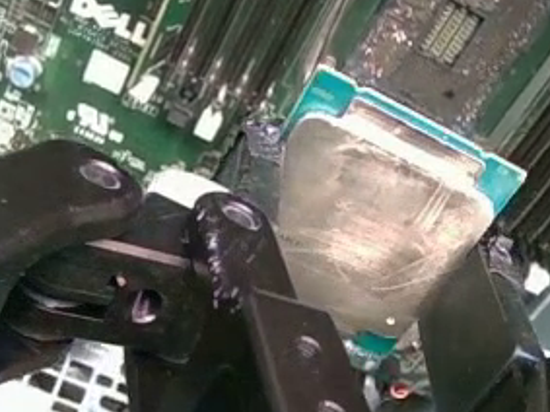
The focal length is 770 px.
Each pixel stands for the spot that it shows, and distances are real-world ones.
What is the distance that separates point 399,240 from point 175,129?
150mm

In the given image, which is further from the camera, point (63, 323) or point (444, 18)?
point (444, 18)

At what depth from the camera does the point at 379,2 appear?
0.25 metres

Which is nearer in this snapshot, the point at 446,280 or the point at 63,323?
the point at 63,323

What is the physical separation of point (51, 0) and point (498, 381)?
201 millimetres

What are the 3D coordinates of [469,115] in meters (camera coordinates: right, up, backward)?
(0.067, 0.031, -0.267)

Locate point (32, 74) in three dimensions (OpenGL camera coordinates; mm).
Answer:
(-82, 44, -271)

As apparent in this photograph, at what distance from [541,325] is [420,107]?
0.10m

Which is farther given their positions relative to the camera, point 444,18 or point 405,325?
point 444,18

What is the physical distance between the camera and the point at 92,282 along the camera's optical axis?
103mm

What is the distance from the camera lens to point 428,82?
261 millimetres

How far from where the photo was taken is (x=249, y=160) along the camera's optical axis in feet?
0.44

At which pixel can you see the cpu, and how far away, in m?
(378,206), 0.143 m

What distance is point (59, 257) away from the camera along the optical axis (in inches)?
3.93

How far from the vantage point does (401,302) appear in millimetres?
153

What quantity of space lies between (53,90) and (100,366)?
13.5 cm

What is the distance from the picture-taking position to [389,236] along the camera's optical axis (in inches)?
5.75

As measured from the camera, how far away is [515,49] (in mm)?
254
